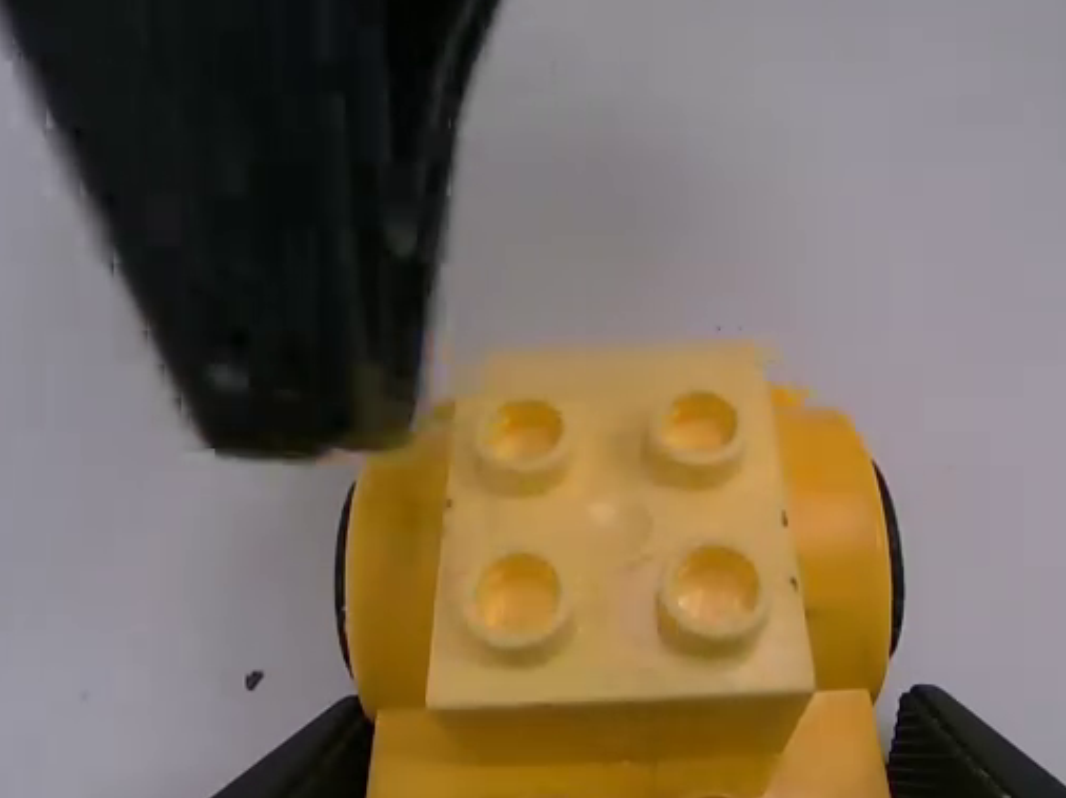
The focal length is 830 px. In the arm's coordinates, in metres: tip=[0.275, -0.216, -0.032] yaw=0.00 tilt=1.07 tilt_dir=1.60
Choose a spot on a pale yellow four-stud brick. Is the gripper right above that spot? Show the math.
Pale yellow four-stud brick: pixel (620, 544)
Spot straight below the gripper: (641, 738)
Error right in the picture ≈ 0.001 m
Error up in the picture ≈ 0.008 m
Picture right, in the arm's axes = (cos(yaw), sin(yaw)) = (cos(0.00), sin(0.00)) = (1.000, 0.000)
Picture up, in the arm's axes = (-sin(yaw), cos(yaw)) = (0.000, 1.000)
Move = error right × picture right + error up × picture up = 0.001 × (1.000, 0.000) + 0.008 × (0.000, 1.000) = (0.001, 0.008) m
New position = tip + move = (0.275, -0.216) + (0.001, 0.008) = (0.276, -0.208) m
Length of the move = √(0.001² + 0.008²) = 0.008 m
Lined up (within 0.02 m)? 0.008 < 0.02, so yes
